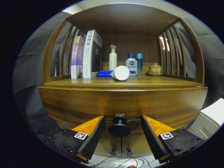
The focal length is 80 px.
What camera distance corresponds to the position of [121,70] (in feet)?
0.574

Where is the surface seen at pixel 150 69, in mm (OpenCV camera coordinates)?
(208, -99, 377)

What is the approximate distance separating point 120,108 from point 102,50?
18.67 inches

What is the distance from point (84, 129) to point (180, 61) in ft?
1.389

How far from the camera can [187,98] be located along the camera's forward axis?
114 mm

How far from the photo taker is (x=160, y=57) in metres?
0.417

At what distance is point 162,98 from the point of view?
0.412 feet

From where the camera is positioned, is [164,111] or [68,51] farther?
[68,51]

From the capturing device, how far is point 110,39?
18.12 inches

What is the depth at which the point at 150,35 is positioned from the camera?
0.409m

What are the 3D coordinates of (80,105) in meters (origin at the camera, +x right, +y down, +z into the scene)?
(-0.070, 0.051, 0.152)

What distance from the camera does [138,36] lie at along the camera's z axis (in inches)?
16.87

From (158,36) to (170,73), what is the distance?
348 millimetres

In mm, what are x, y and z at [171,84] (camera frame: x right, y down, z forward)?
(125, -1, 125)

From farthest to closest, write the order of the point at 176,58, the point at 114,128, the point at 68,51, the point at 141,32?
1. the point at 141,32
2. the point at 68,51
3. the point at 176,58
4. the point at 114,128

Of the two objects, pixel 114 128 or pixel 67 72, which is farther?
pixel 67 72

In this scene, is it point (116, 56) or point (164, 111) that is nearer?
point (164, 111)

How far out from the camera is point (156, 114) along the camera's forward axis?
13.2 cm

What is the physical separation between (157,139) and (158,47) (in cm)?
59.5

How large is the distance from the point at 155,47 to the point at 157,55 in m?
0.073

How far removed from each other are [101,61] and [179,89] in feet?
1.541

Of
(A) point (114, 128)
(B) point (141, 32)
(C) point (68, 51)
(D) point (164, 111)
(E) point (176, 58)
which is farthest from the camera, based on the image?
(B) point (141, 32)

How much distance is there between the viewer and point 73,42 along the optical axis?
0.318 m
